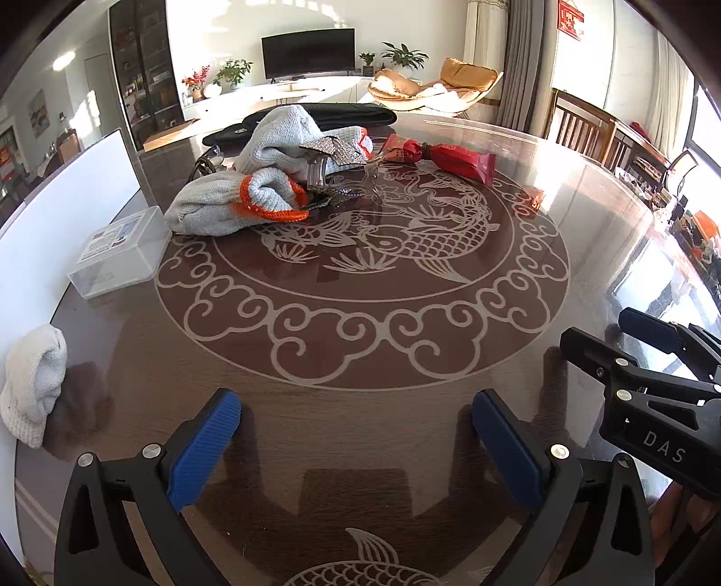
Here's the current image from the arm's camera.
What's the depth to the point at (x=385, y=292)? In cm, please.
15.8 cm.
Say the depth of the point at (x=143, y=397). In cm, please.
11.6 cm.
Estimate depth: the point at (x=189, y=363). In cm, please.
13.0 cm.
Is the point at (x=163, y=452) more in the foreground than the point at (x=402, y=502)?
Yes.
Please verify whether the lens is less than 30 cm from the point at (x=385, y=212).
Yes.
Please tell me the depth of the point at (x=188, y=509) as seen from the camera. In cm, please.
8.5 cm.
